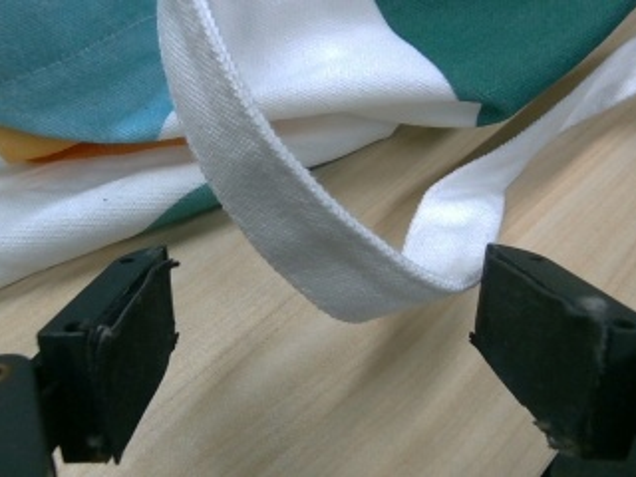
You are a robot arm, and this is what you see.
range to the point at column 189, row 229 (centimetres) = 15
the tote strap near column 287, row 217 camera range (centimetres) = 7
